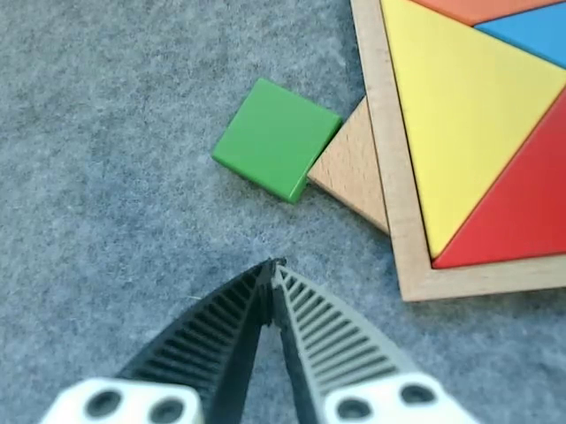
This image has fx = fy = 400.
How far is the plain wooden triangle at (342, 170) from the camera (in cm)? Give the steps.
Real size ≈ 2.4 cm
Endpoints: (308, 176), (377, 165)
Size in pixels = √((377 − 308)² + (176 − 165)²) = 70 px
Depth = focal length × real size ÷ size in pixels = 400 × 2.4 ÷ 70 = 13.7 cm
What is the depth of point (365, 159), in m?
0.137
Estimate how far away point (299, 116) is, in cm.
14.4
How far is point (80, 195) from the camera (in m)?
0.177
